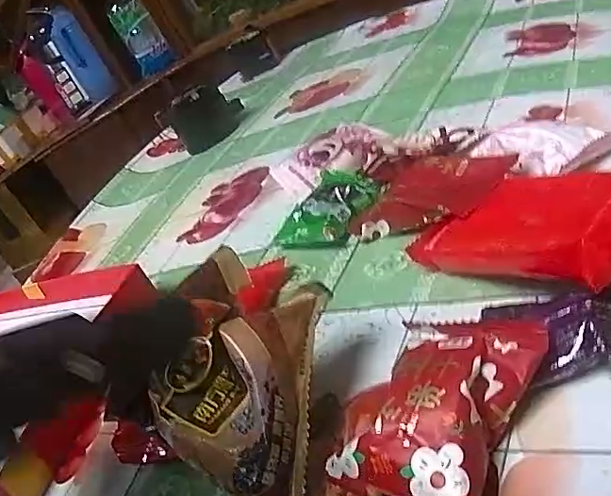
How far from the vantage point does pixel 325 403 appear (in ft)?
0.683

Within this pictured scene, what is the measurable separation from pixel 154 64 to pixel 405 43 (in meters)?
1.260

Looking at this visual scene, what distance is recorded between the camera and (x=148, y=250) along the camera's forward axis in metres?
0.428

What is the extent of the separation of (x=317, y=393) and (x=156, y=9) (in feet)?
5.187

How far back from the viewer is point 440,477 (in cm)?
13.8

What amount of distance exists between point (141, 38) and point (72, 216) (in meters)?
0.965

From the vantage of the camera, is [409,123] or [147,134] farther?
[147,134]

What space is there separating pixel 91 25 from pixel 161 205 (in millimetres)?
1406

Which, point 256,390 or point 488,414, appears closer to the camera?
point 488,414

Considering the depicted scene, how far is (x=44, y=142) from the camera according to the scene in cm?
187.0

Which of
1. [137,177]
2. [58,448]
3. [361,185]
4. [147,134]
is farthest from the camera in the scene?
[147,134]

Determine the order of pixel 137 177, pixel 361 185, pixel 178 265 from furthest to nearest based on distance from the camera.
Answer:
pixel 137 177 → pixel 178 265 → pixel 361 185

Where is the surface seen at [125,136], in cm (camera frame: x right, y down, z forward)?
(-52.2, -34.8, 163.2)

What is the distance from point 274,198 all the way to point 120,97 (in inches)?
57.08

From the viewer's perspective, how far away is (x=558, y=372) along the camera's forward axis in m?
0.160

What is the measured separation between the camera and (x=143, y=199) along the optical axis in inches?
21.29

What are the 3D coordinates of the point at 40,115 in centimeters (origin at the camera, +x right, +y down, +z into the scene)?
(-100.9, -56.4, 203.5)

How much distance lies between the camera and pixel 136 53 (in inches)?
64.89

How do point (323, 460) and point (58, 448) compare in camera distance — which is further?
point (58, 448)

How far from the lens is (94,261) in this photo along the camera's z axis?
47.9 cm

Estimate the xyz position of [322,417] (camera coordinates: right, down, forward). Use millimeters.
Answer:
(6, 61, 203)

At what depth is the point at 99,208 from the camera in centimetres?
57.7

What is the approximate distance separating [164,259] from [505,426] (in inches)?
11.27
